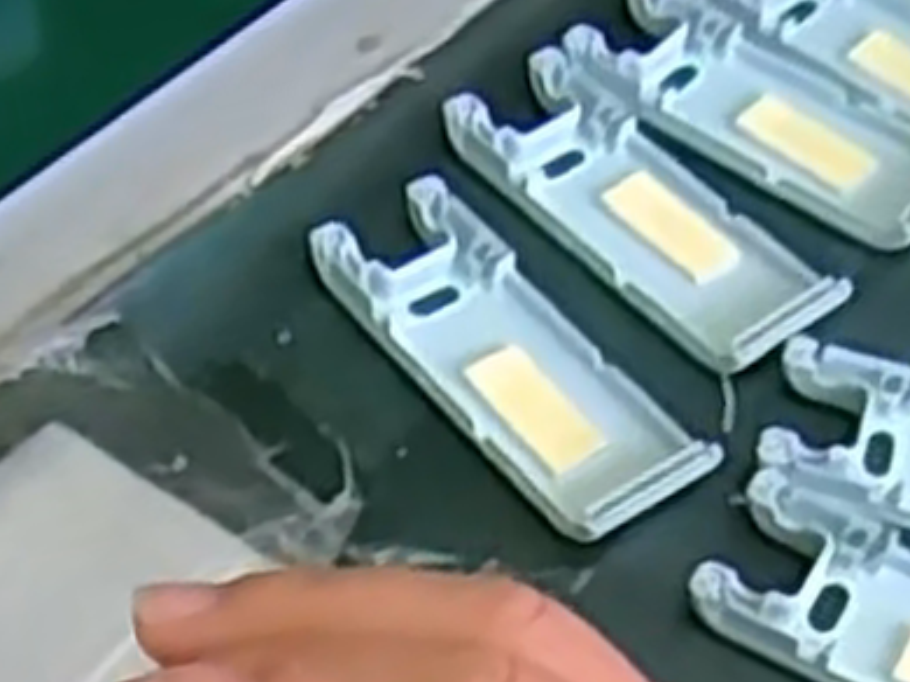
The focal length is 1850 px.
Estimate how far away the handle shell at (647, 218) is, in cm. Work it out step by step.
Edges: (452, 97), (783, 344)
Real size ≈ 10.2 cm
Size in the image = √((783 - 452)² + (344 - 97)²) = 413 px
Depth = focal length × real size / size in the image = 1850 × 10.2 / 413 = 45.7 cm
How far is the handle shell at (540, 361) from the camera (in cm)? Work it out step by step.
Edges: (331, 220), (638, 514)
Real size ≈ 9.8 cm
Size in the image = √((638 - 331)² + (514 - 220)²) = 425 px
Depth = focal length × real size / size in the image = 1850 × 9.8 / 425 = 42.7 cm
